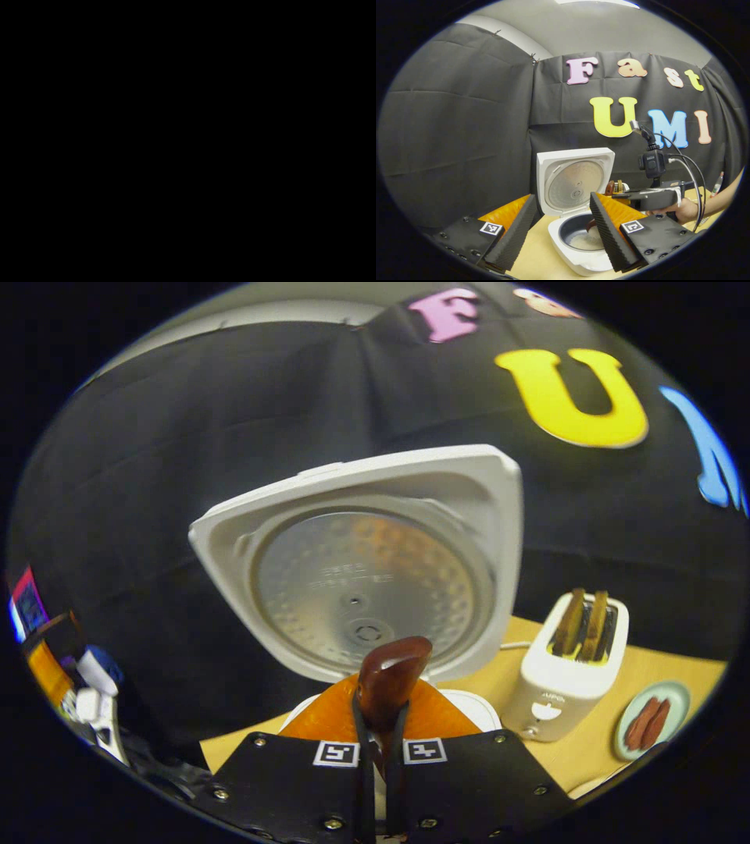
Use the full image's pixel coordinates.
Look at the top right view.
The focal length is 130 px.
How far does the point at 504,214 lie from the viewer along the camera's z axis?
0.09 metres

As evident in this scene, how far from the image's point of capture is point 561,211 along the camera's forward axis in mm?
365

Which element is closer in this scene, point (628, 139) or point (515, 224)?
point (515, 224)

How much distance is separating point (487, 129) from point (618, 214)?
793 millimetres

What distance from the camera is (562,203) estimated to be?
35.7cm

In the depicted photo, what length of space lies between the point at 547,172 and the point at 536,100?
913 millimetres

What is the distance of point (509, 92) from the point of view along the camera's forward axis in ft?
2.67

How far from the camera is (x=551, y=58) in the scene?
1.02 metres

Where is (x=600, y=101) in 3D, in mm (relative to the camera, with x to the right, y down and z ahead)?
(285, -333, 880)

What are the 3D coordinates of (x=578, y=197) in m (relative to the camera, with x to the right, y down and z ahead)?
(0.052, 0.222, 0.381)

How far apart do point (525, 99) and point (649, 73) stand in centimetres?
112.1

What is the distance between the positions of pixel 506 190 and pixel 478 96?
0.74 metres

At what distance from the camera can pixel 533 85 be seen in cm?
105.8

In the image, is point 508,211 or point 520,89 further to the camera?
point 520,89

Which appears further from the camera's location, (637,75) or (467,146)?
(637,75)

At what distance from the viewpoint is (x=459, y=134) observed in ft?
1.63

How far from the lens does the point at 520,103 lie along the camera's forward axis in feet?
3.06
